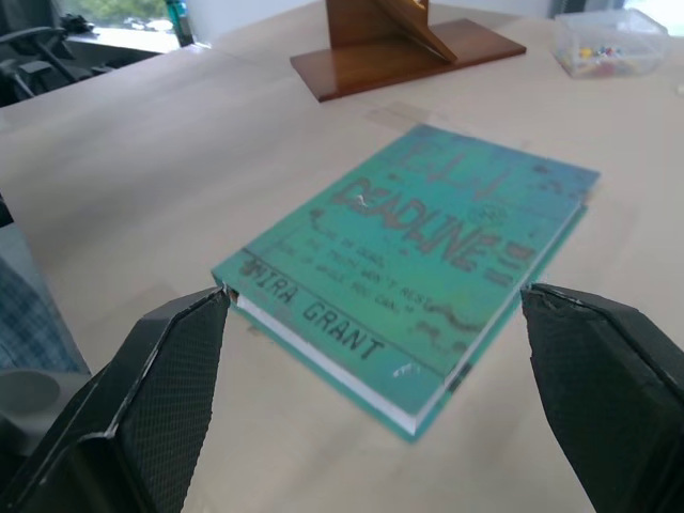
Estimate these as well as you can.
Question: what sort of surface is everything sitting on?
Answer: things are sitting on a smooth, light beige tabletop.

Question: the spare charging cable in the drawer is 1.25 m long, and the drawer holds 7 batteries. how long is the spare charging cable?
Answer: 1.25 m

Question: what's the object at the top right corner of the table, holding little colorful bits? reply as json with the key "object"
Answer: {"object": "clear plastic container"}

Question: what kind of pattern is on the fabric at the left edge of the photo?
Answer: blue plaid or checks

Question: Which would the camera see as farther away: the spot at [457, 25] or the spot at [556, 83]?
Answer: the spot at [457, 25]

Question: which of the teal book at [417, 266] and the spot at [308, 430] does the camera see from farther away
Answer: the teal book at [417, 266]

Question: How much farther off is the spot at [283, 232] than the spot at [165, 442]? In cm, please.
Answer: 22.3 centimetres

